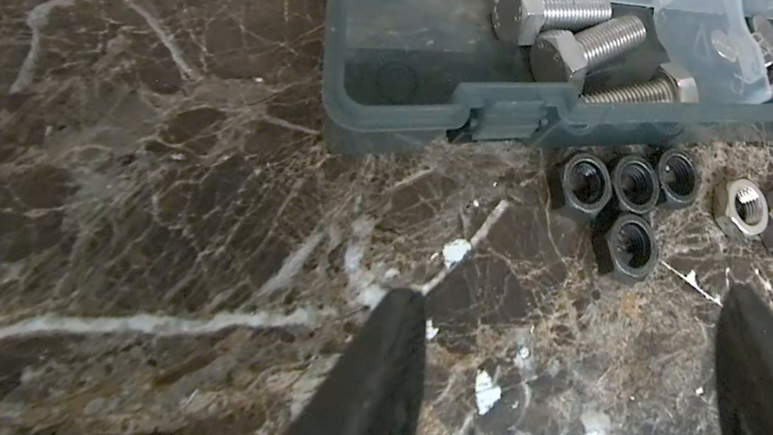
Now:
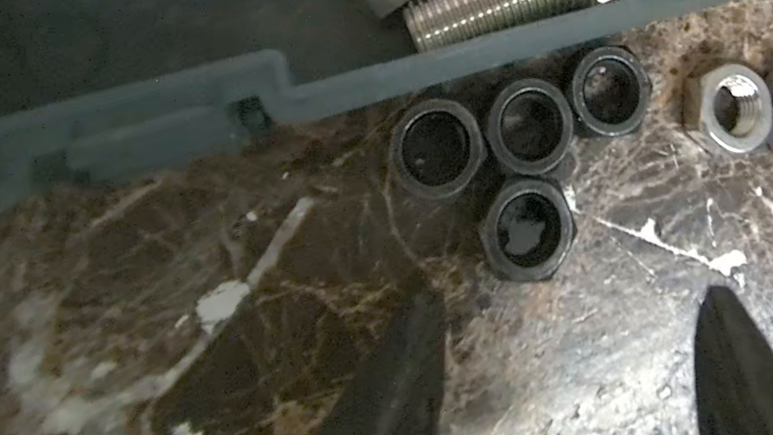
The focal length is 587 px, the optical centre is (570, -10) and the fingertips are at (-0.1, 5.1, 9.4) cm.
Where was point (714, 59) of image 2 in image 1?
[731, 178]
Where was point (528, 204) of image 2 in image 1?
[633, 229]
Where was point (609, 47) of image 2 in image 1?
[678, 150]
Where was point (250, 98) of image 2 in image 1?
[553, 107]
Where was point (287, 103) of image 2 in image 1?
[574, 111]
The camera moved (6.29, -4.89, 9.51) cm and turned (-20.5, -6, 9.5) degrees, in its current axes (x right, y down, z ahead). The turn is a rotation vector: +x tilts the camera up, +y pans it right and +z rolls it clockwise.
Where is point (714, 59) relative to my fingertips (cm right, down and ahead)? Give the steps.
Match in image 1: (731, 178)
Lens distortion: small, but non-square pixels can throw off triangulation
Estimated depth ≈ 16.6 cm
Right of the camera ≈ 4.1 cm
Down from the camera ≈ 1.8 cm
Offset = (right, down, depth) - fingertips = (4.1, 1.8, 16.6) - (-0.1, 5.1, 9.4) = (4.2, -3.3, 7.2) cm
If I closed now, would that point be between the fingertips? no
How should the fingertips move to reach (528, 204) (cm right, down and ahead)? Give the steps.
Match in image 1: (633, 229)
Lens distortion: small
With the camera's turn undone = (633, 229) rotated by (20.5, 6, -9.5) degrees = (710, -8)
Parallax in y = -8 - 204 = -212 px
Pixels from centre = -8 - (-10) = 2 px
Depth = (focal length * move down - pixels from centre * move ahead) / parallax = (587 * (-4.89) - 2 * 9.51) / (-212) = (-2870.43 - 19.02) / (-212) = -2889.45 / (-212) = 13.6 cm
Right of the camera ≈ -1.0 cm
Down from the camera ≈ 4.6 cm
Offset = (right, down, depth) - fingertips = (-1.0, 4.6, 13.6) - (-0.1, 5.1, 9.4) = (-0.9, -0.5, 4.2) cm
If I closed now, would that point be between the fingertips? no
